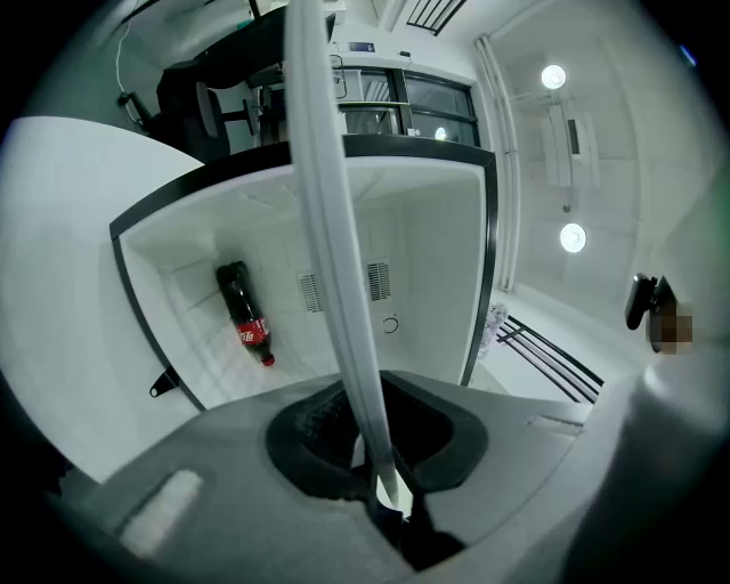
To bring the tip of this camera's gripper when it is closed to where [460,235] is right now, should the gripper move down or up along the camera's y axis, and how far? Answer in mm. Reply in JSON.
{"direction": "up", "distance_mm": 117}

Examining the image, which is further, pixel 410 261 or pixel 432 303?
pixel 410 261

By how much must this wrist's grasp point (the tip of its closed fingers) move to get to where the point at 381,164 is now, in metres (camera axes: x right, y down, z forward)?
(0.003, -0.161, 0.025)

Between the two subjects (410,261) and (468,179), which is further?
(410,261)

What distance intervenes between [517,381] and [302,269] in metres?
2.465

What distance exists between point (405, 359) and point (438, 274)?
23.4cm

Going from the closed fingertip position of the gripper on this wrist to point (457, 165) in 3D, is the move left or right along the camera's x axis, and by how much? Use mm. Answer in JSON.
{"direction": "right", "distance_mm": 77}

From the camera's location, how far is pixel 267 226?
0.276 meters

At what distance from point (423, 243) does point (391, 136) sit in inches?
7.63

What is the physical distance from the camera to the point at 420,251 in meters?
0.301

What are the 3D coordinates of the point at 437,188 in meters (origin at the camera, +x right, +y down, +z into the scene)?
(0.091, -0.130, 0.204)

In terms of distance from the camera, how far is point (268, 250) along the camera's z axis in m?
0.295

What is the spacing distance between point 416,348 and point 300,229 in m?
0.348

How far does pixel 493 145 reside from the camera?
2.479 meters

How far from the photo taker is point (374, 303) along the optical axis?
39.2 cm

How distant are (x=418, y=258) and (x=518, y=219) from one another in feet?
13.417

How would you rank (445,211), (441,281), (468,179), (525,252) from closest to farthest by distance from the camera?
(468,179) < (445,211) < (441,281) < (525,252)

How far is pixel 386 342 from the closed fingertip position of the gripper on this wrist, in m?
0.341

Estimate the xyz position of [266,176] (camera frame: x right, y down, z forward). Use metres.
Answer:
(-0.084, -0.090, 0.115)

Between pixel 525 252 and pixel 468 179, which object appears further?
pixel 525 252

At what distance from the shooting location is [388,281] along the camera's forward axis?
0.380 m

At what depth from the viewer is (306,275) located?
0.329 m

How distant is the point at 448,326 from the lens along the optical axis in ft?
0.834

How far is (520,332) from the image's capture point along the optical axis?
2221 millimetres

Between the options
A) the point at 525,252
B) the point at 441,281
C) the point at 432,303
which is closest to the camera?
the point at 441,281

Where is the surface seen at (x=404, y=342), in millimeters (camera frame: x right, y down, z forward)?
(91, 146, 425)

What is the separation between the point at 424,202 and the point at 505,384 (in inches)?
89.73
